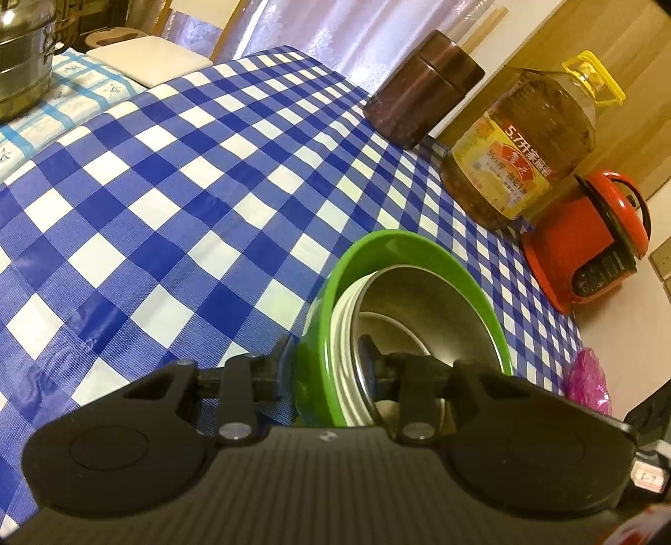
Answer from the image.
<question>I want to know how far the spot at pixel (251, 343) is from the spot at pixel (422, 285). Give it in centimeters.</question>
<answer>Estimated: 10.7 centimeters.</answer>
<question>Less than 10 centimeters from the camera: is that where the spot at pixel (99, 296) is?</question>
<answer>no</answer>
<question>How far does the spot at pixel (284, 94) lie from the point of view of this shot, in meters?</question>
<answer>It's about 0.371 meters away.</answer>
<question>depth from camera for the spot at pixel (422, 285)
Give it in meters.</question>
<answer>It's 0.177 meters away.</answer>
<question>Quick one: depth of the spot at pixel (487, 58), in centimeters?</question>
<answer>The spot at pixel (487, 58) sits about 52.6 centimeters away.</answer>
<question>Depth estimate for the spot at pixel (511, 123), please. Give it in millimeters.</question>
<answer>The camera is 364 millimeters from the spot at pixel (511, 123).</answer>
